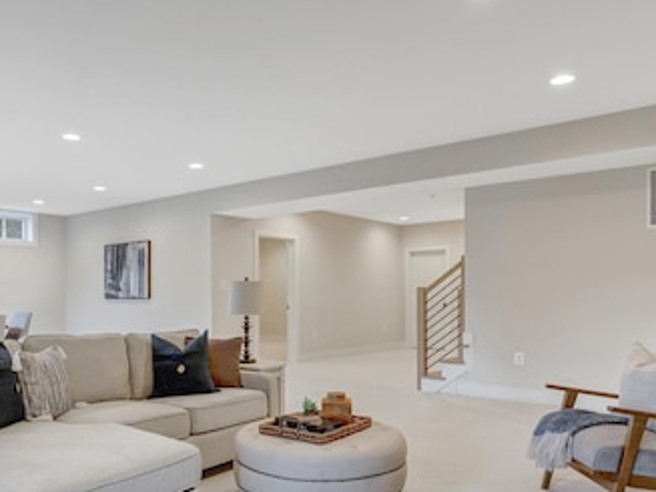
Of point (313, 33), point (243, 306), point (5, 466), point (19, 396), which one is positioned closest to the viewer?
point (5, 466)

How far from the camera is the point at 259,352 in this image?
30.0ft

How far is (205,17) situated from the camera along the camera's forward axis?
297cm

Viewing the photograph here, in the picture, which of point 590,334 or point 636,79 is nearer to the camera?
point 636,79

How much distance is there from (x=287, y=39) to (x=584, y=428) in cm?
262

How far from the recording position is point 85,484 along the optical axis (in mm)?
1932

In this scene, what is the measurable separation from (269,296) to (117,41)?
8.04 metres

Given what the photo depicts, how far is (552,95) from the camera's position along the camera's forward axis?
4308 millimetres

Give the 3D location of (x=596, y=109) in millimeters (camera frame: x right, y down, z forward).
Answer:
(1989, -996, 4667)

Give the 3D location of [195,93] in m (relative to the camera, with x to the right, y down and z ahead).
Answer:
(-0.93, -1.04, 4.03)

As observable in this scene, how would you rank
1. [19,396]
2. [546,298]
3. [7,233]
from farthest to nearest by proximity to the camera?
1. [7,233]
2. [546,298]
3. [19,396]

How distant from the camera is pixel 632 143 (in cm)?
468

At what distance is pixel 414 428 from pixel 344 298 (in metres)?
5.08

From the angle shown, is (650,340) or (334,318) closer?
(650,340)

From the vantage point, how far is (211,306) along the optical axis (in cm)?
747

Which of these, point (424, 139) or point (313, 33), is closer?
point (313, 33)

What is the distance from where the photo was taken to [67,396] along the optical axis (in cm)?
304

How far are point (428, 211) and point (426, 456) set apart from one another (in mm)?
5904

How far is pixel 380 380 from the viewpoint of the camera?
7134 millimetres

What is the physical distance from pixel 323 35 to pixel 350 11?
29 cm

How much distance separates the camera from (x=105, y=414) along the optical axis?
3.00 meters

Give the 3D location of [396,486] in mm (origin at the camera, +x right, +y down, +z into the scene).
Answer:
(312, 1139, 2654)

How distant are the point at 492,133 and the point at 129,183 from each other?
4320 millimetres
